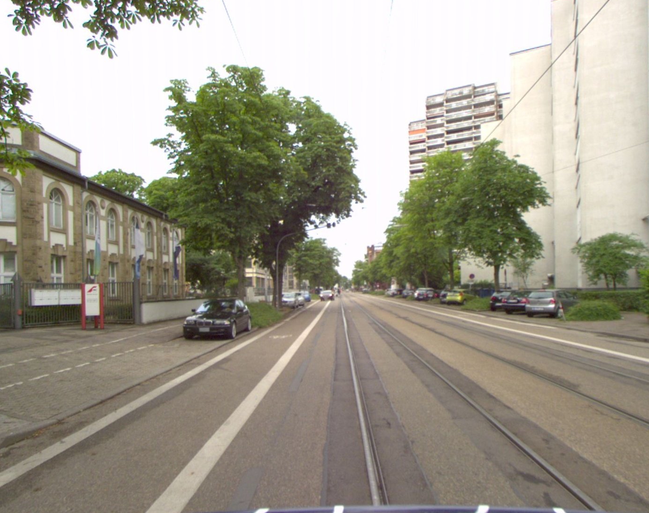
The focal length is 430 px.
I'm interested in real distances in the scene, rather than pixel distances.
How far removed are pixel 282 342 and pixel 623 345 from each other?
10165 millimetres

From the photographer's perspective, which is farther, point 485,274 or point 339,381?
point 485,274

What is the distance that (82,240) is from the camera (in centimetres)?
2494

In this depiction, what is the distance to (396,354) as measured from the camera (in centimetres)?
1043

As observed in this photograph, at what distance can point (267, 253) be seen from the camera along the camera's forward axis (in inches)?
1270

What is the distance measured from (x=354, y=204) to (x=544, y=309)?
14.4m

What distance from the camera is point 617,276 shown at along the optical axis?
25.5 m

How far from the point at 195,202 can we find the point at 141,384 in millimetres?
11329

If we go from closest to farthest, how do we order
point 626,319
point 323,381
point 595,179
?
point 323,381
point 626,319
point 595,179

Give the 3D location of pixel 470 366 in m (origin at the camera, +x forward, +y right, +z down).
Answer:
(8.59, 3.06, 2.29)

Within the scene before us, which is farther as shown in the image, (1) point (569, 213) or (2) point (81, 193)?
(1) point (569, 213)

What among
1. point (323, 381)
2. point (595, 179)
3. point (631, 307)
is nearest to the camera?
point (323, 381)

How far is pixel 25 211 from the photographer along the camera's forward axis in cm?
2106

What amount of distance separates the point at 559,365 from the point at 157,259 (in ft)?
106

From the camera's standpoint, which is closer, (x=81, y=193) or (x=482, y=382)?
(x=482, y=382)

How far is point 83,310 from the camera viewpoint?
54.3 ft

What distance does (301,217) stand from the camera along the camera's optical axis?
31518mm

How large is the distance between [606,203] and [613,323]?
1558 cm

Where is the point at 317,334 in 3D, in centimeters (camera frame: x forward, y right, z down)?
(1592, -21, 296)

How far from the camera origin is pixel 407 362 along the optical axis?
932 centimetres

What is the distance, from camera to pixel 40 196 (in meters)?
21.8

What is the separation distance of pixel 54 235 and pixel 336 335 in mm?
16681

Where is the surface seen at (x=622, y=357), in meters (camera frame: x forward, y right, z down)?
(9.59, 7.01, 2.36)
